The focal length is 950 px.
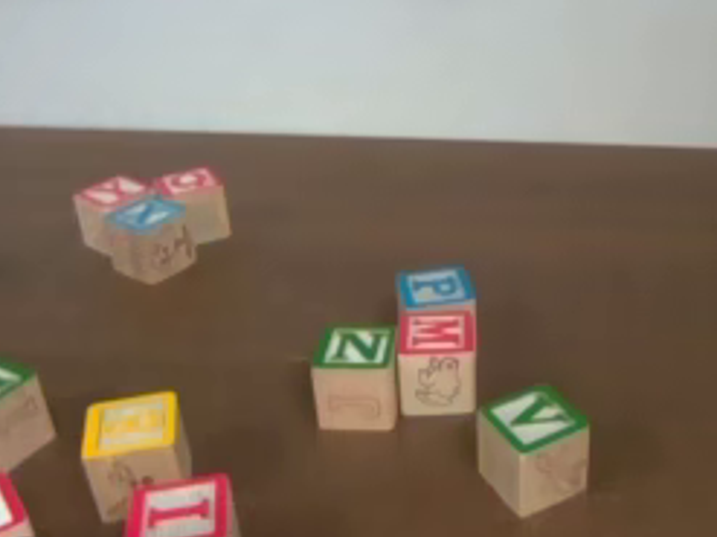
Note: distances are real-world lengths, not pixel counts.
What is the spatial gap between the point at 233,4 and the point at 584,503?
410 mm

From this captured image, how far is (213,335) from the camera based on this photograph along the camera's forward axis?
45.0 centimetres

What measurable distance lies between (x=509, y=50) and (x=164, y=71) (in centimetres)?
22.9

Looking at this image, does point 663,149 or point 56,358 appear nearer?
point 56,358

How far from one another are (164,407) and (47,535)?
57mm

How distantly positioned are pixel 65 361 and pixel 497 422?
209mm

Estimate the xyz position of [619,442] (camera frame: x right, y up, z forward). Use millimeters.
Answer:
(103, -68, 357)

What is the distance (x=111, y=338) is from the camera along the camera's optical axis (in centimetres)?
45.5

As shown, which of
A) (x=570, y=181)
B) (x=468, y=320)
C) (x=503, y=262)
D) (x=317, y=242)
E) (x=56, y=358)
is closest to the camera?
(x=468, y=320)

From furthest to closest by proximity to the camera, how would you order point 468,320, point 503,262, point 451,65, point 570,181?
point 451,65, point 570,181, point 503,262, point 468,320

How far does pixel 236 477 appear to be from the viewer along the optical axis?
36.6 cm

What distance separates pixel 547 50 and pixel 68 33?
31.1 cm

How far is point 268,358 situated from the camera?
43.0 cm

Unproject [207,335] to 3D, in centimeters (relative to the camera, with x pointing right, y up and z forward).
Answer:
(-6.6, -3.0, 45.1)

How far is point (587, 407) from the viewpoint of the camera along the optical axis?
1.236ft

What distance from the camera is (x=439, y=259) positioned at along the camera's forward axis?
19.31 inches

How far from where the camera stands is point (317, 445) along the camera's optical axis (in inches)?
14.79

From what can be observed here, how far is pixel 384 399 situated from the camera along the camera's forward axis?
373 mm

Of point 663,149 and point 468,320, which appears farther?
point 663,149

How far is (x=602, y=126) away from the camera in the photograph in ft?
1.96

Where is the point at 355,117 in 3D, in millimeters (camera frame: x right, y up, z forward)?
(1, 100, 636)

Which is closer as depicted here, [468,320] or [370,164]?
[468,320]

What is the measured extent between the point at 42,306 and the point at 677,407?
30.3 centimetres
